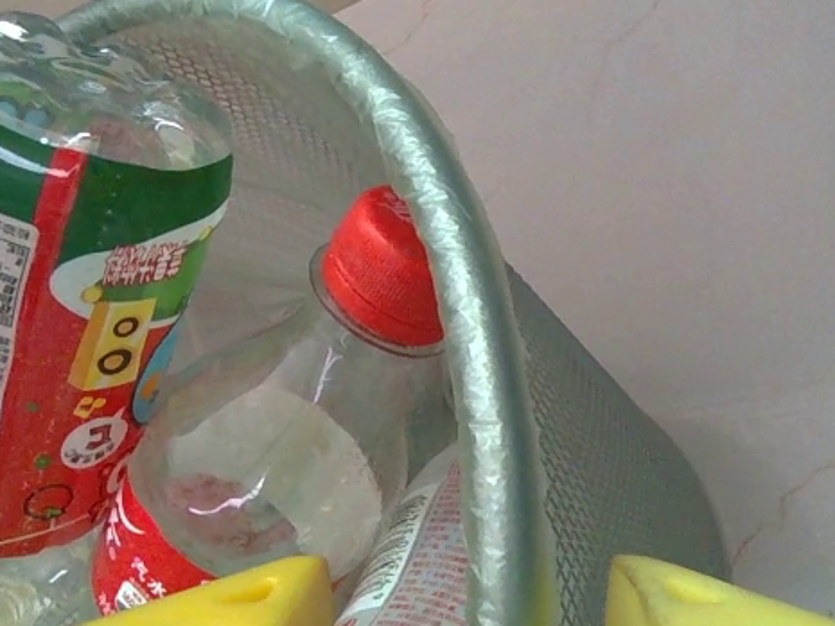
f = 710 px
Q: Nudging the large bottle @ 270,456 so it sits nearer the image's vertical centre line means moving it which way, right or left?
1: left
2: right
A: 2
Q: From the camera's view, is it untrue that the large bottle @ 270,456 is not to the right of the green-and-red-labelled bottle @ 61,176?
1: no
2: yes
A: 2
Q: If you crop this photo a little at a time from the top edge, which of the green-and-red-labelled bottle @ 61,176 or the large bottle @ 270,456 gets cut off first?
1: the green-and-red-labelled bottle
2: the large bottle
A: 1
